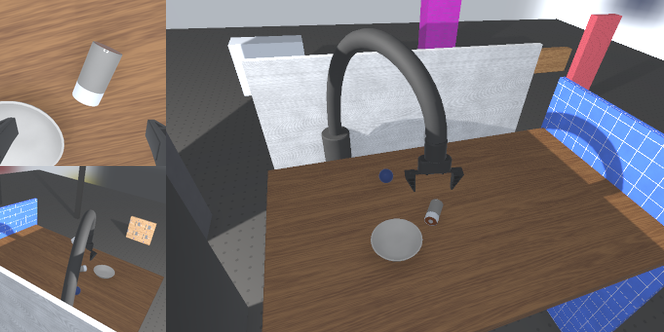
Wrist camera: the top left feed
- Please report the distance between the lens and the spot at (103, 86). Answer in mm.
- 170 mm
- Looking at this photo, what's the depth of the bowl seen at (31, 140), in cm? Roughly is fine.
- 23 cm
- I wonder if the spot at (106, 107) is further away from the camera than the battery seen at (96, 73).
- yep
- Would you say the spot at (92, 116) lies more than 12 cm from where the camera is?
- yep
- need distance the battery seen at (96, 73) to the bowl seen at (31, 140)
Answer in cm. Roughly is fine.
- 14 cm
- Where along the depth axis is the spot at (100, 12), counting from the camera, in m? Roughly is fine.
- 0.17 m
